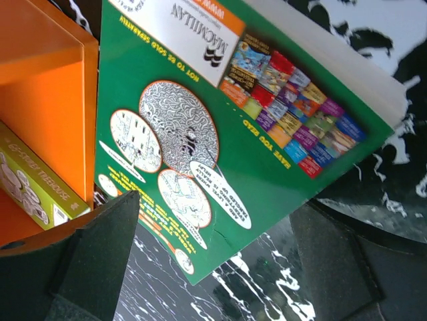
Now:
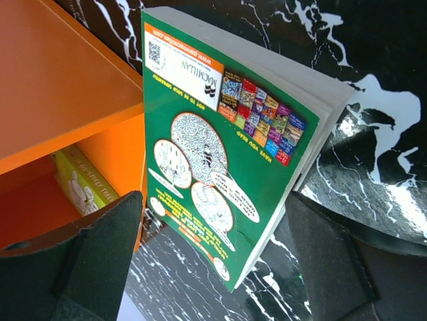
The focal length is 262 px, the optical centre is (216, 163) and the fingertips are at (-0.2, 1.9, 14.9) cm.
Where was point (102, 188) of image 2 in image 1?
[39, 171]
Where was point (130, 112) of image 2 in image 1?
[63, 56]
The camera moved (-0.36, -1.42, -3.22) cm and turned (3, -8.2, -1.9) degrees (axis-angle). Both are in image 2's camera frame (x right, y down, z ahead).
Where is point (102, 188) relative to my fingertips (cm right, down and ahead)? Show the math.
In image 1: (39, 171)
Lens distortion: small, but there's too little parallax to triangulate reliably
Estimated depth: about 35.7 cm
Right of the camera = (x - centre x) * depth / focal length = (102 - 216) * 35.7 / 262 = -15.5 cm
Down from the camera = (y - centre y) * depth / focal length = (188 - 163) * 35.7 / 262 = 3.4 cm
From the fingertips = (right, down, depth) - fingertips = (-15.5, 3.4, 35.7) - (-0.2, 1.9, 14.9) = (-15.3, 1.5, 20.8) cm
Between the fingers? no
